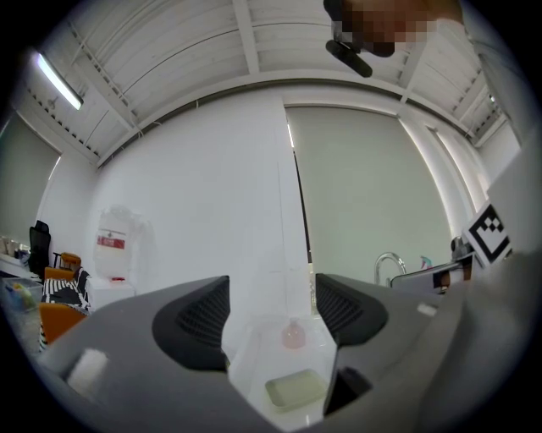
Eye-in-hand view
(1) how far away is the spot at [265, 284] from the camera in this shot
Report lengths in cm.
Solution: The spot at [265, 284] sits about 47.5 centimetres away.
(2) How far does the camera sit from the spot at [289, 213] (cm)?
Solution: The camera is 56.8 centimetres from the spot at [289, 213].
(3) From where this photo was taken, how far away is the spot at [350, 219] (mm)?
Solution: About 687 millimetres.
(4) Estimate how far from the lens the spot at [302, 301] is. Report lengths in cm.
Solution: Its depth is about 44.0 centimetres.
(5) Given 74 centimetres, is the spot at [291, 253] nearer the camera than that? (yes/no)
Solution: Yes
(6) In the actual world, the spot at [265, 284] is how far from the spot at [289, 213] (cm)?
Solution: About 31.8 centimetres apart.
